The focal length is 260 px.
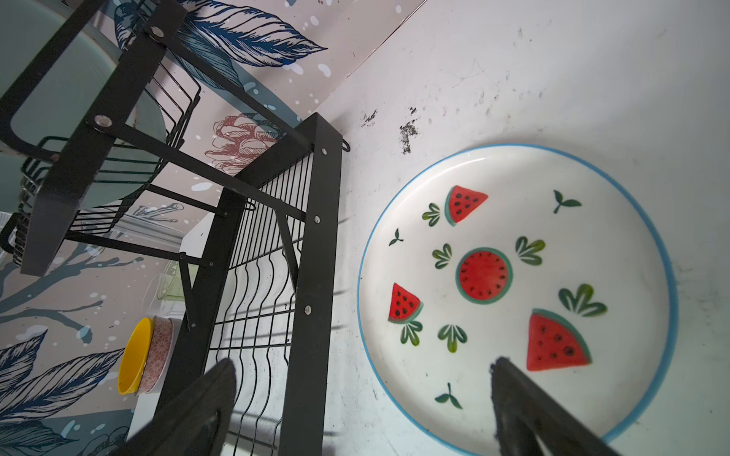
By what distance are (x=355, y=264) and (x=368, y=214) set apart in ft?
0.20

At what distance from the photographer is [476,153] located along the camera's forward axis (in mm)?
223

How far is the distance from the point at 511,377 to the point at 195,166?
24.4 cm

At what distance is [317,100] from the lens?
0.55m

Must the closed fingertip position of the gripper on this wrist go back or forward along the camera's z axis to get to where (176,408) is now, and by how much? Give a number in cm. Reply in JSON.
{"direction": "back", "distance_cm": 2.5}

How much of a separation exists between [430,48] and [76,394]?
1.01 m

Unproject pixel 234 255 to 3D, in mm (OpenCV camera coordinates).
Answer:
(-239, 54, 472)

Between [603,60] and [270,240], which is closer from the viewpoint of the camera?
[603,60]

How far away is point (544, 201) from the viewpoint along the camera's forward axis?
184 mm

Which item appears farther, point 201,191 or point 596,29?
point 201,191

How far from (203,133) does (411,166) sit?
540 mm

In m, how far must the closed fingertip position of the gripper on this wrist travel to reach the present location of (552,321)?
0.13

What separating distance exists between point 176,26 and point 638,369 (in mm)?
393

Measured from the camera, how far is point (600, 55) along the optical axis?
210 mm

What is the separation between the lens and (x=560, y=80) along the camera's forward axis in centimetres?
22.5

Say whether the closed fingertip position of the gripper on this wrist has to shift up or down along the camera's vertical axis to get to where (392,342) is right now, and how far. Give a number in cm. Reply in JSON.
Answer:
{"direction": "down", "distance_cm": 4.5}

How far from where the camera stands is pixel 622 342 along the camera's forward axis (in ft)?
0.43

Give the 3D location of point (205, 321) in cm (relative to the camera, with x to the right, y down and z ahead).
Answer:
(-26.3, 15.2, 42.6)

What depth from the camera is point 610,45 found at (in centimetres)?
20.9

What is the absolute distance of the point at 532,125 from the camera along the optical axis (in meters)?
0.23

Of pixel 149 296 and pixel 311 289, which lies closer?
pixel 311 289

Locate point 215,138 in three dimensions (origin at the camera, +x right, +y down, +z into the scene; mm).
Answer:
(-355, -192, 613)

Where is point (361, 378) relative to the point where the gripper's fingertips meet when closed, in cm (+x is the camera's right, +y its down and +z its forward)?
(-0.2, 9.3, 16.0)

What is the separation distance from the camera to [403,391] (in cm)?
19.4

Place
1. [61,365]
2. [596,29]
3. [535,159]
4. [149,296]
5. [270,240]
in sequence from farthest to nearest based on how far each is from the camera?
[149,296], [61,365], [270,240], [596,29], [535,159]

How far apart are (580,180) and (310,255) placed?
0.766 feet

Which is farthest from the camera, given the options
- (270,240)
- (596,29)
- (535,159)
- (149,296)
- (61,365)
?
(149,296)
